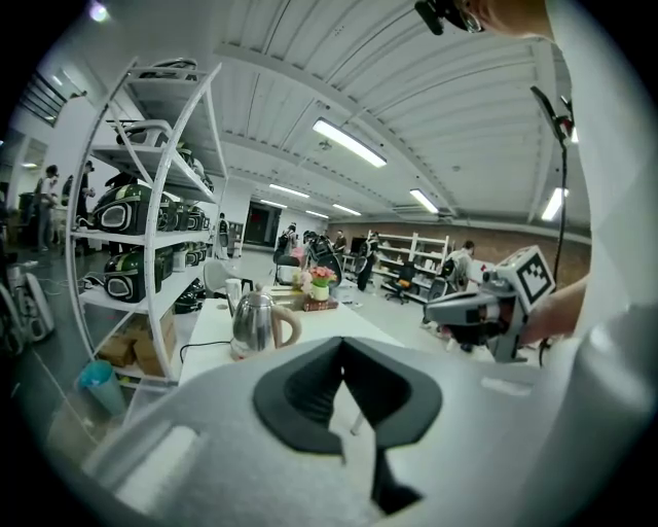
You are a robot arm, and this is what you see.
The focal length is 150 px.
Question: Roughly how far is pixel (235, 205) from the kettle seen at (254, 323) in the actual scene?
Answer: 5.88 meters

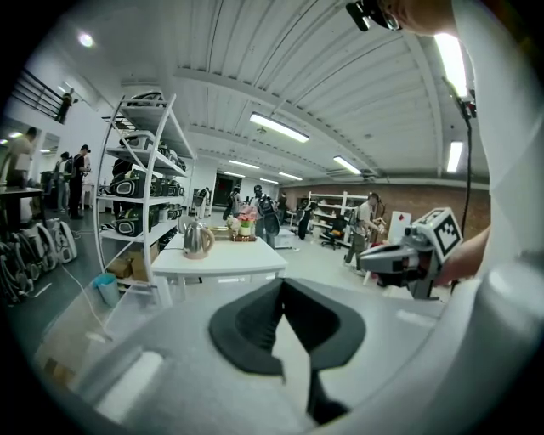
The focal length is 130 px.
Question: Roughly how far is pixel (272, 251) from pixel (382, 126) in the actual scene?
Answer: 2.86 meters

